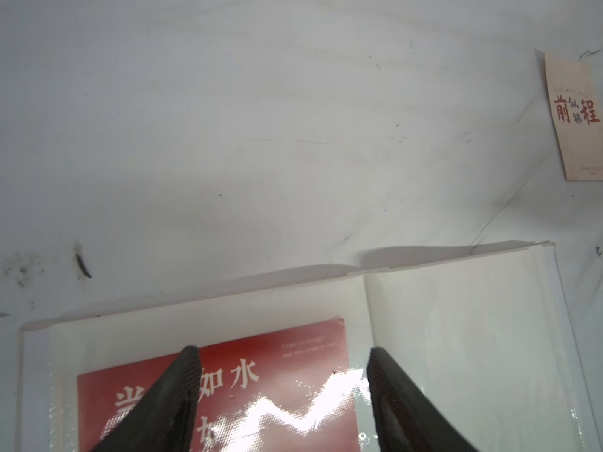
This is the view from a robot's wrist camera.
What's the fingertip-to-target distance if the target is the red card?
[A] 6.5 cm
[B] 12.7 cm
[A] 6.5 cm
